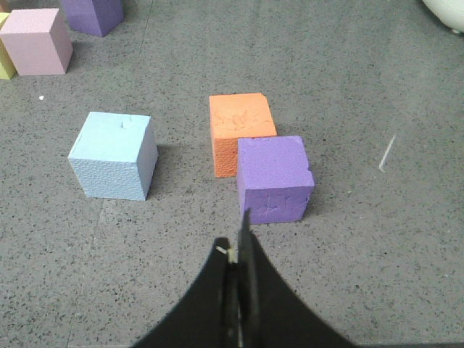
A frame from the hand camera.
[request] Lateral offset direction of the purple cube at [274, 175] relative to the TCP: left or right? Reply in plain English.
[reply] From the hand's current position, the purple cube at [274, 175] is to the right.
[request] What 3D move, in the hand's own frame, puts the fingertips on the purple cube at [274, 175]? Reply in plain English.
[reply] The fingertips will meet the purple cube at [274, 175] after a gripper-frame move of 3.4 cm to the right, 4.4 cm down and 18.4 cm forward.
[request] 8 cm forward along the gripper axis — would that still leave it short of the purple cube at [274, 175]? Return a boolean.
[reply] true
